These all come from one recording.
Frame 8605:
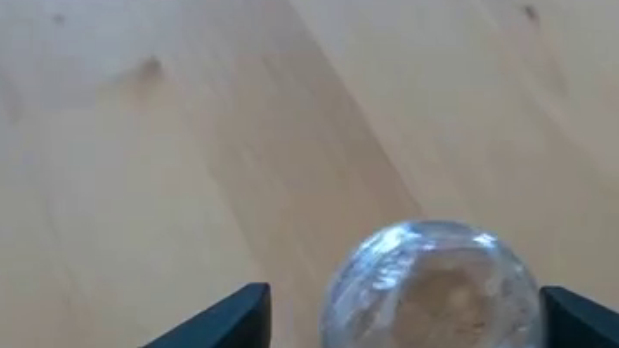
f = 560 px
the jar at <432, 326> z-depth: 0.09m.
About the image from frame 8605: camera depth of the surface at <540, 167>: 0.16m.
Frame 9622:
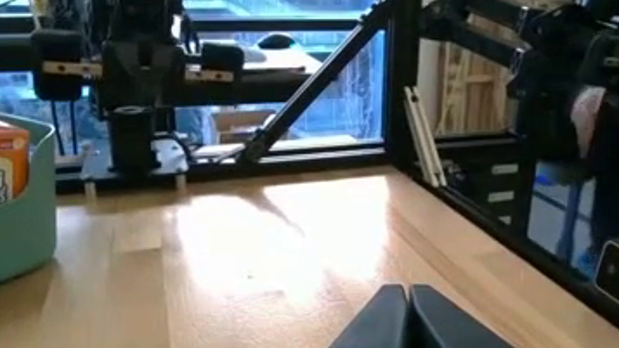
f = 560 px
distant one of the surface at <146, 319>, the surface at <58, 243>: The surface at <58, 243>.
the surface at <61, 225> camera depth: 0.61m.
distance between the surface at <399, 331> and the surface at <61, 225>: 0.59m.
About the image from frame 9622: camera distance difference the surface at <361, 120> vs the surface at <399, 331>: 0.80m.
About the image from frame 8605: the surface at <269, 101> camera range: 0.18m.
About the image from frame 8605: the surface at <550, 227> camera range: 0.15m.
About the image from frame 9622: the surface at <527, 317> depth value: 0.43m.
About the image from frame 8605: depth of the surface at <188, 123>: 0.17m.
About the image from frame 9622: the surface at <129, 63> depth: 0.52m.
